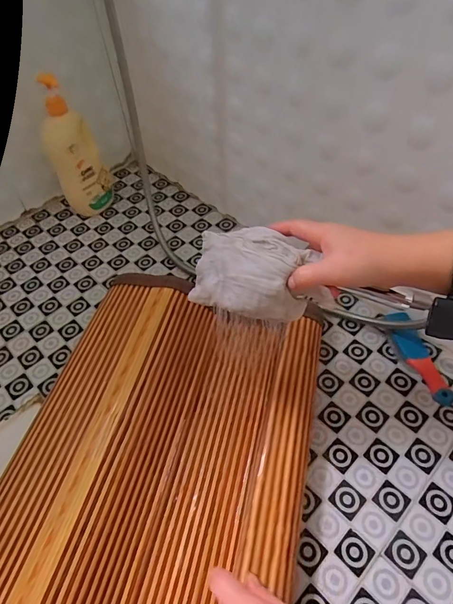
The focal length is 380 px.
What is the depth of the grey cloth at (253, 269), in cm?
40.4
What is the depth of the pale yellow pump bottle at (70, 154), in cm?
78.6
